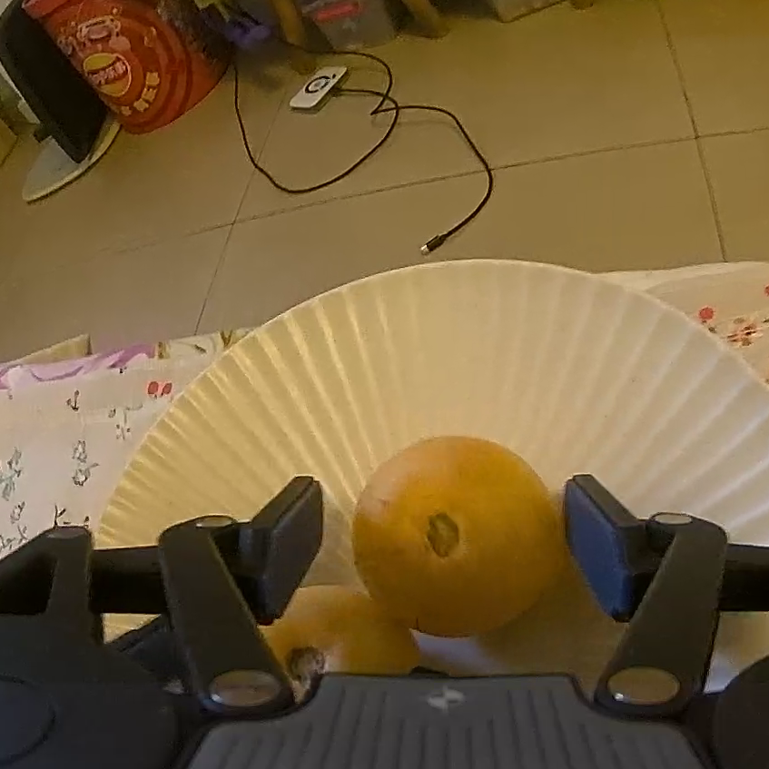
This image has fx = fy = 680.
The large round orange-brown fruit at (456, 521) less wide than 23 mm?
no
I'd like to know the distance between the plate at (576, 369) and the large round orange-brown fruit at (456, 521). Roughly is fine.
about 55 mm
Say which is nearer to the lens: the plate or the large round orange-brown fruit at (456, 521).
the large round orange-brown fruit
